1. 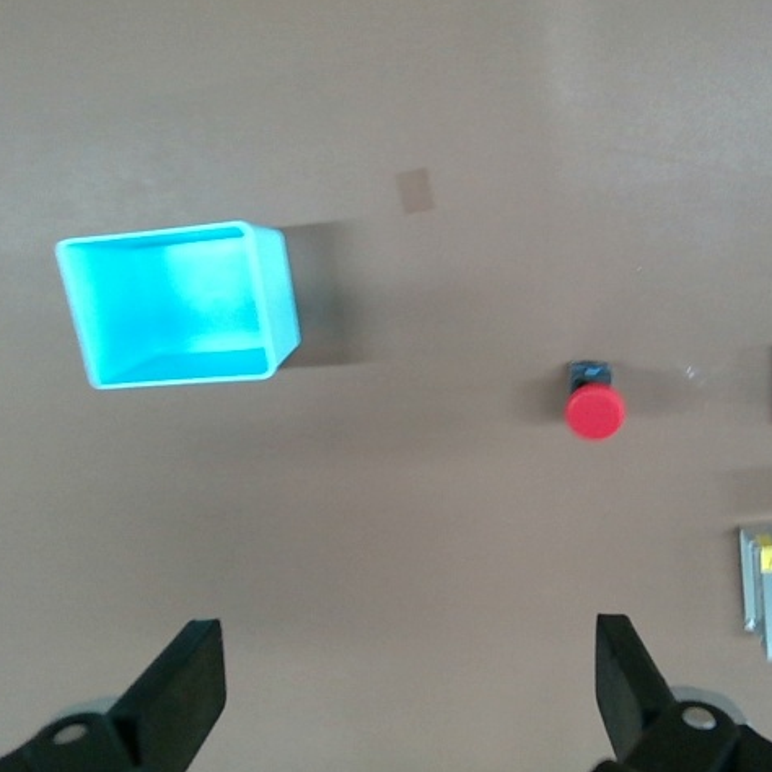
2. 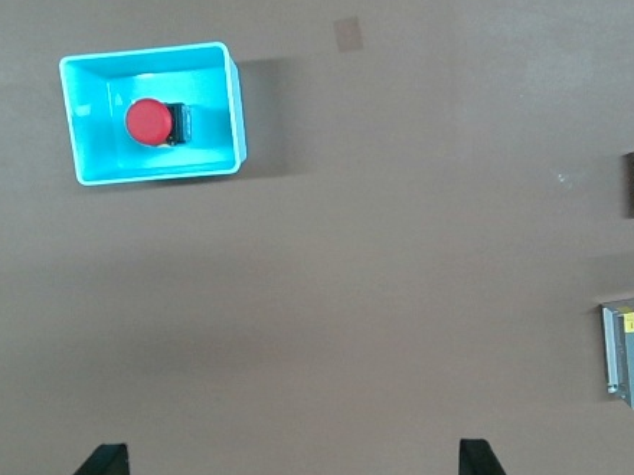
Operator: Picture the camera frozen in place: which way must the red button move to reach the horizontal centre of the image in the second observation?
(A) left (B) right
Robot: (B) right
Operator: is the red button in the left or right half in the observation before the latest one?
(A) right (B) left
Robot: (A) right
